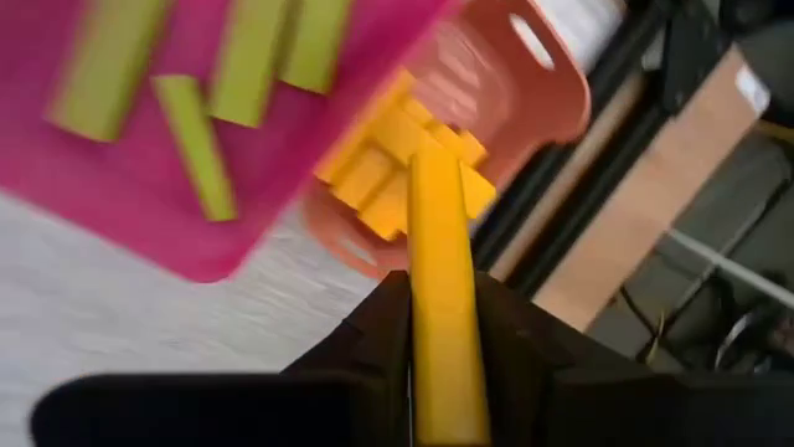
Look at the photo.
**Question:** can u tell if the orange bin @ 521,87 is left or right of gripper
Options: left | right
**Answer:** right

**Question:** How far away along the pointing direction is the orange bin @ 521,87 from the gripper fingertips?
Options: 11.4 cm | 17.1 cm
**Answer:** 17.1 cm

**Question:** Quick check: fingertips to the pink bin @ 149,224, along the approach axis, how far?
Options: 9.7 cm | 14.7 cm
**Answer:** 9.7 cm

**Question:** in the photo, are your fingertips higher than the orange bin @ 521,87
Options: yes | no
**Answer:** no

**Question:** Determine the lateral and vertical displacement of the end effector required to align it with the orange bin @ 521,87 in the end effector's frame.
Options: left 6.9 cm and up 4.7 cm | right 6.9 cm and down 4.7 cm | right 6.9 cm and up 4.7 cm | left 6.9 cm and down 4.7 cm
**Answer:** right 6.9 cm and up 4.7 cm

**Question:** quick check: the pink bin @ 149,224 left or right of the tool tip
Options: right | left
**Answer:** left

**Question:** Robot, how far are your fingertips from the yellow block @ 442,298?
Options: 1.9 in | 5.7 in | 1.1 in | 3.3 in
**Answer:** 1.1 in

